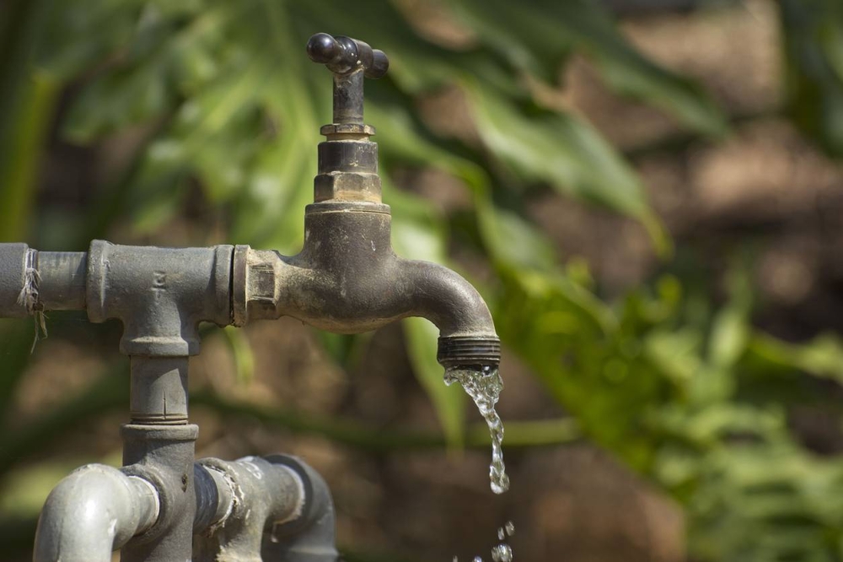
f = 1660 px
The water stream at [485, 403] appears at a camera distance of 72.9 cm.
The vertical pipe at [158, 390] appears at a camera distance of 66.4 cm.
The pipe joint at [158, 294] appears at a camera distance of 66.2 cm.
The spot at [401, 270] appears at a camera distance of 69.0 cm.
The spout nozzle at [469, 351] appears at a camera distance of 67.4 cm.
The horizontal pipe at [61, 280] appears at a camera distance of 65.9 cm.
